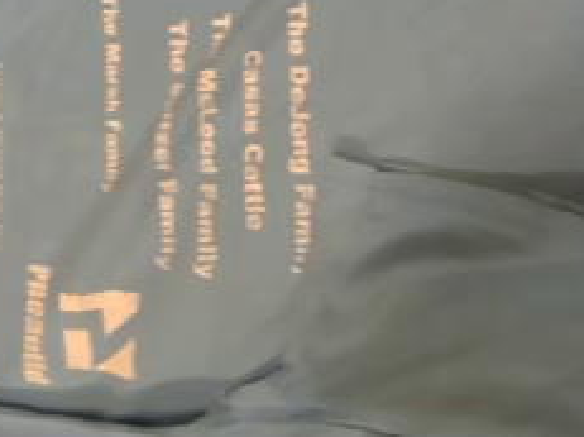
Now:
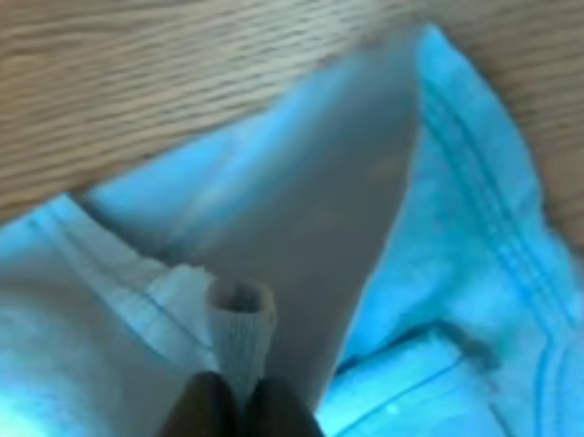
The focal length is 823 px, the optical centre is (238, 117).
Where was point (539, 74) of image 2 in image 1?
out of view
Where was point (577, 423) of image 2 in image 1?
out of view
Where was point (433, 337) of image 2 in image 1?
out of view
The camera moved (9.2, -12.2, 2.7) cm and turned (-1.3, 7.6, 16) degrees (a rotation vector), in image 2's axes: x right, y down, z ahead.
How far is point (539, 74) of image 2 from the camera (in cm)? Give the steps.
Same point in image 1: out of view, so can't triangulate
Estimated depth ≈ 25.6 cm
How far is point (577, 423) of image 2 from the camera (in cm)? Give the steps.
Same point in image 1: out of view, so can't triangulate
Estimated depth ≈ 26.3 cm
